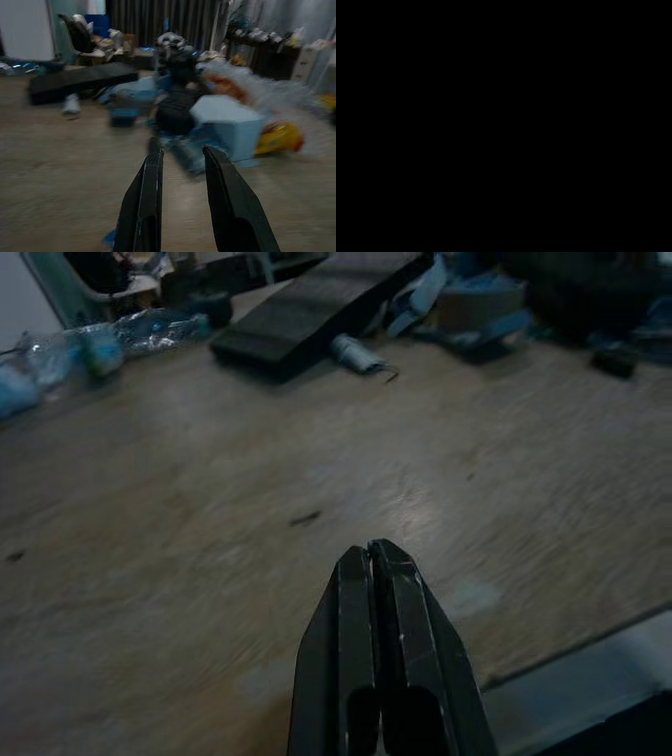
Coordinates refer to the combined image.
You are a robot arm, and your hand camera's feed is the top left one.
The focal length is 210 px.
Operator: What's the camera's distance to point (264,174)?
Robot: About 10.9 in.
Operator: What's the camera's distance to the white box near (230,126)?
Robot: About 11.5 in.
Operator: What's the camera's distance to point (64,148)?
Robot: About 11.3 in.
